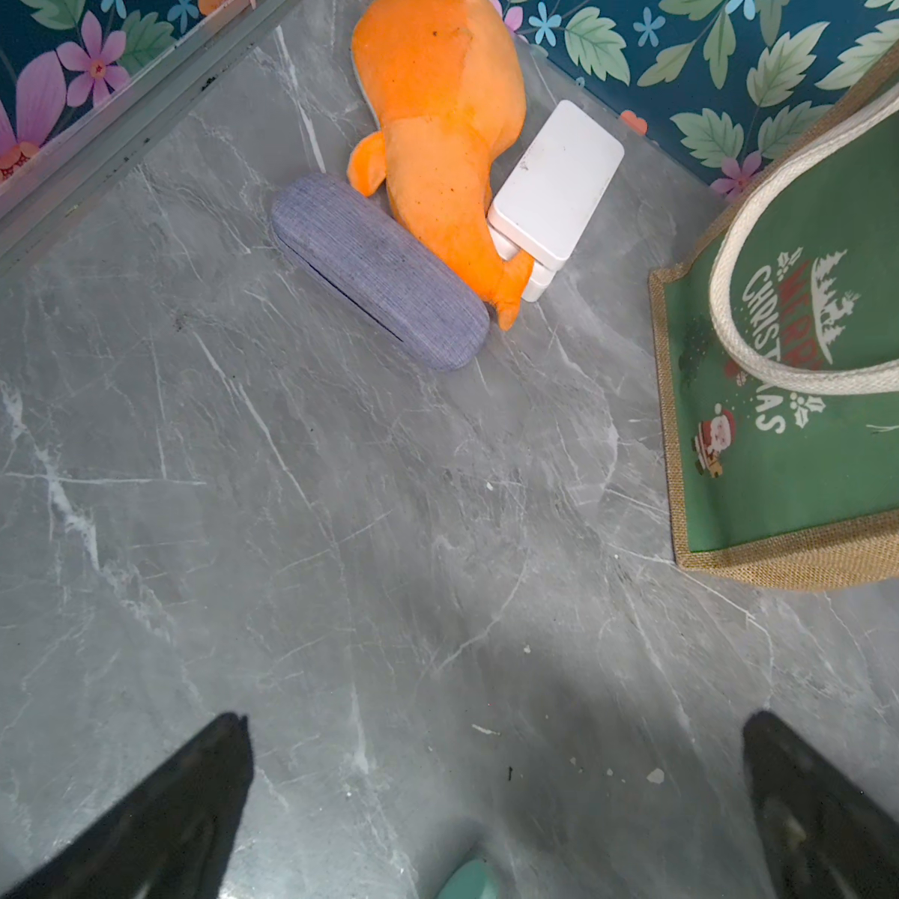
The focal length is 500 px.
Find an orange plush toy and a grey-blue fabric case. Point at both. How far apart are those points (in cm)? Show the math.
Orange plush toy: pixel (436, 64), depth ≈ 32.9 cm
Grey-blue fabric case: pixel (336, 235), depth ≈ 32.2 cm
Difference across the image ≈ 12.5 cm
Depth difference = 32.9 - 32.2 = 0.7 cm
Total distance = sqrt(difference across the image^2 + depth difference^2) = sqrt(12.5^2 + 0.7^2) = 12.5 cm
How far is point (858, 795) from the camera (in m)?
0.073
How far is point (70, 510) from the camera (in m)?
0.266
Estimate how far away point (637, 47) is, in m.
0.486
